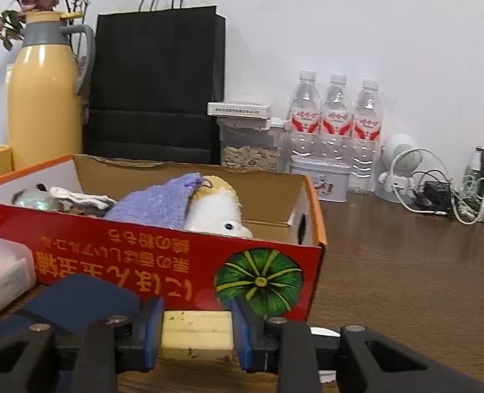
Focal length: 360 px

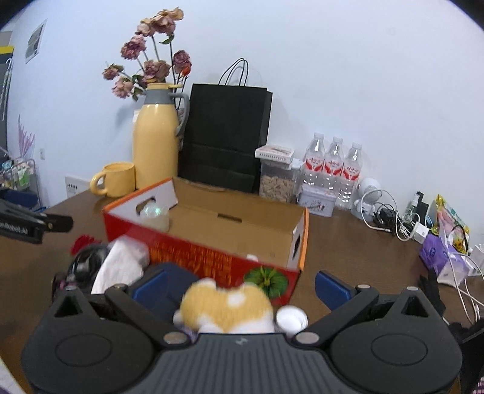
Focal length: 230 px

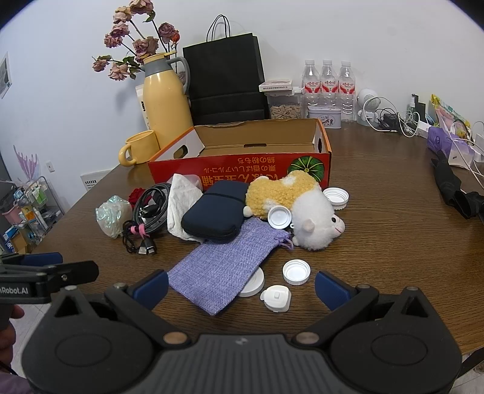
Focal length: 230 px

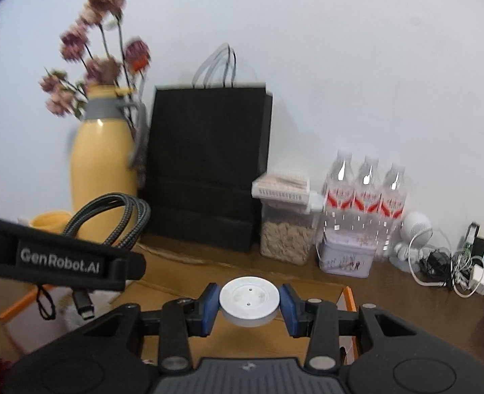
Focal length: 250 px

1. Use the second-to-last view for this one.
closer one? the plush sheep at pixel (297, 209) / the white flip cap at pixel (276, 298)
The white flip cap
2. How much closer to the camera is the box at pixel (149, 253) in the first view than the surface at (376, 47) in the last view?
20.3 centimetres
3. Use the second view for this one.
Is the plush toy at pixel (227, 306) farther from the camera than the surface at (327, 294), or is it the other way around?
The plush toy at pixel (227, 306)
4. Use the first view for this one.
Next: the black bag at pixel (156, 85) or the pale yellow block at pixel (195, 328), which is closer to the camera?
The pale yellow block
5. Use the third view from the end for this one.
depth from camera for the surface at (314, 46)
53.8 centimetres
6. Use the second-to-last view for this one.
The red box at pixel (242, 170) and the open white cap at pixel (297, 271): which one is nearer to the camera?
The open white cap
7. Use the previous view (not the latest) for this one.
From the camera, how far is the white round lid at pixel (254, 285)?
22.6 centimetres
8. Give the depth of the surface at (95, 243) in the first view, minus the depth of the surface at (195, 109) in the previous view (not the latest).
-47.2 centimetres
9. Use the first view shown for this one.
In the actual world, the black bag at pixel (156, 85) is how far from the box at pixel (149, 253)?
46.5 centimetres
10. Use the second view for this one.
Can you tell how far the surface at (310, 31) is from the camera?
51.5 centimetres
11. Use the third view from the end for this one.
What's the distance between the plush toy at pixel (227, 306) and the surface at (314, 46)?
75.8 centimetres
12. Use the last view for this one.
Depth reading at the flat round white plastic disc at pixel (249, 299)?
11.7 centimetres
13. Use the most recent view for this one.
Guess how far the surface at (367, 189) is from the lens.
48.5 centimetres
